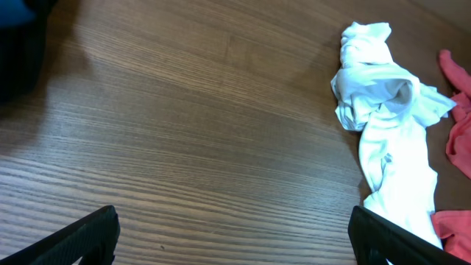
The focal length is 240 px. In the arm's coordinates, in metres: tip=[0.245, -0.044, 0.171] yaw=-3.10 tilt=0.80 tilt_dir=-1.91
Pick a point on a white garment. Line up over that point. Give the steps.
White garment: pixel (390, 106)
Where the gripper would land: (173, 206)
Offset right in the picture ≈ 0.327 m
Offset up in the picture ≈ 0.154 m
Picture right, in the arm's axes = (cos(yaw), sin(yaw)) = (cos(-3.10), sin(-3.10)) = (-0.999, -0.042)
Picture up, in the arm's axes = (-sin(yaw), cos(yaw)) = (0.042, -0.999)
Move = offset right * picture right + offset up * picture up = 0.327 * (-0.999, -0.042) + 0.154 * (0.042, -0.999) = (-0.320, -0.168) m
Target = tip + move = (0.245, -0.044) + (-0.320, -0.168) = (-0.075, -0.212) m
Distance to move = sqrt((-0.320)^2 + (-0.168)^2) = 0.361 m
Lined up before the move (within 0.02 m)? 0.361 >= 0.02, so no
